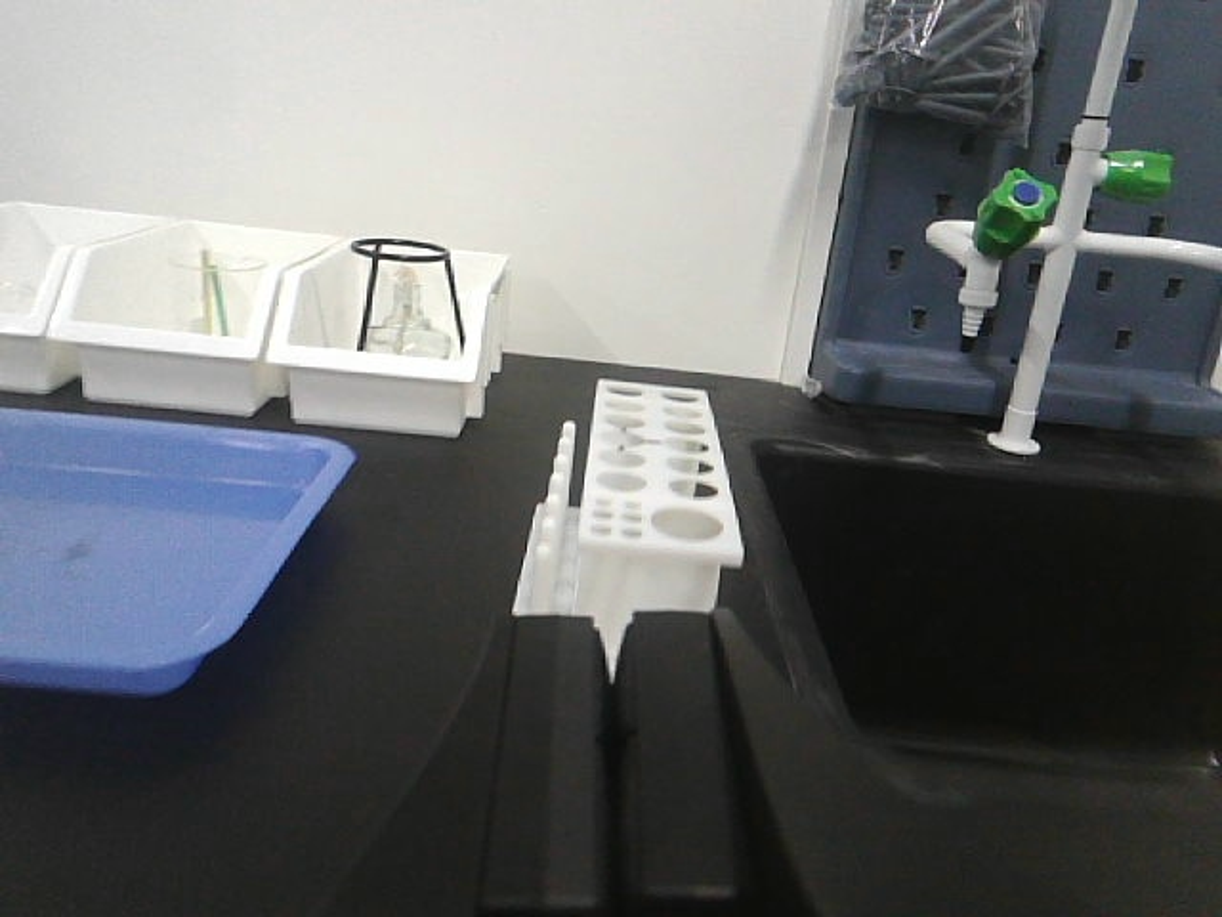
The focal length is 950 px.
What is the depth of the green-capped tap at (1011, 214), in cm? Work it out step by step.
Actual size: about 3.9 cm
Edges: (987, 197), (1036, 233)
Size in the image = sqrt((1036 - 987)^2 + (233 - 197)^2) = 61 px
Distance = focal length * actual size / size in the image = 950 * 3.9 / 61 = 60.7 cm
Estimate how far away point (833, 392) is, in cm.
88.8
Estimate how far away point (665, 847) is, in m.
0.08
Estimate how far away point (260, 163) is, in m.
0.94
